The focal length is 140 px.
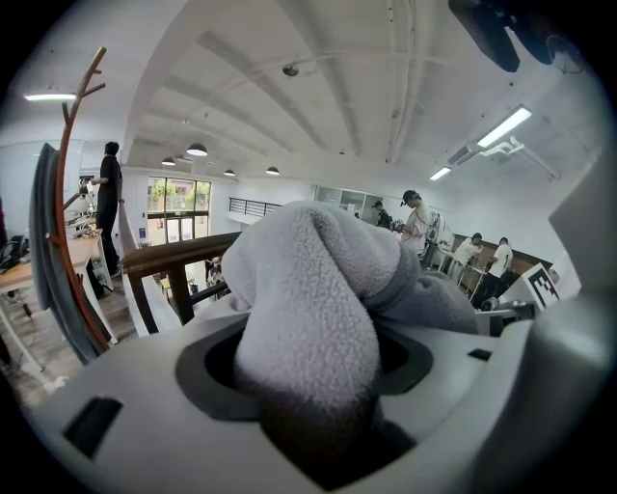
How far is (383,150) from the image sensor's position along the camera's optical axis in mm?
4040

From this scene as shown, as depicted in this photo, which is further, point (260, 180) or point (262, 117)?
point (260, 180)

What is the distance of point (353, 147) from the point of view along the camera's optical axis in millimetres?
4234

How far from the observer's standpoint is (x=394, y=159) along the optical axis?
163.01 inches

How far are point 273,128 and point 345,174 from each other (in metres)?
3.10

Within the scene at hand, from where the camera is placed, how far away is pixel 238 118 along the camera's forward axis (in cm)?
308.6

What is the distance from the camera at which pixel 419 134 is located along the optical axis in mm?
2555

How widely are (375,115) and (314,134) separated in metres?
2.27

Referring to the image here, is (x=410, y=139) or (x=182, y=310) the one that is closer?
(x=182, y=310)

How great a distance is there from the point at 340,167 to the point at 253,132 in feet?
11.27

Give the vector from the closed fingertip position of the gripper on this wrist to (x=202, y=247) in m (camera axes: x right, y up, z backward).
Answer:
(-0.406, 0.040, -0.375)

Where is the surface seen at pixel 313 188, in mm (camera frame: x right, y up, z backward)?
(268, 2357, -5954)

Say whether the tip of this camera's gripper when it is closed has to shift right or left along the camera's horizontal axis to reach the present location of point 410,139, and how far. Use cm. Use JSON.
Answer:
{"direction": "right", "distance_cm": 276.0}

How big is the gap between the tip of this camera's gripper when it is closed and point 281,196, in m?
6.65

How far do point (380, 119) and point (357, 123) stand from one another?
2.195ft

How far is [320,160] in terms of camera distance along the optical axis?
5.39 m

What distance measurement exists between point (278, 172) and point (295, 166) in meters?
0.95

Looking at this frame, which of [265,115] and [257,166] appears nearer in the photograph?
[265,115]

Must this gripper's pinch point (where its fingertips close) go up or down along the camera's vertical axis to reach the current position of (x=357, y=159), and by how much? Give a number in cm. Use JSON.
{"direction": "up", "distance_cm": 329.3}

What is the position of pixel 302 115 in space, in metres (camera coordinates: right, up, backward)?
(-0.146, 3.585, -3.267)

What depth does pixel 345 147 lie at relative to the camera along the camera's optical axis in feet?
15.30

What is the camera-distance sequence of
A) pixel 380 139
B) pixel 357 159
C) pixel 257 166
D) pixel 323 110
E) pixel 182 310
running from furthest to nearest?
pixel 257 166, pixel 357 159, pixel 380 139, pixel 323 110, pixel 182 310

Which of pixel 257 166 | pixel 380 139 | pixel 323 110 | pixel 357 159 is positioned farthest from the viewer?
pixel 257 166

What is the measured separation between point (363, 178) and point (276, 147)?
368.6 centimetres

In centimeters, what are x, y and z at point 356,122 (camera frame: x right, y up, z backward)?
(127.3, 319.3, -304.1)

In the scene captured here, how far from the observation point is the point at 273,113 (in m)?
3.09

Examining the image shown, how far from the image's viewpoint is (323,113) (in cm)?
300.4
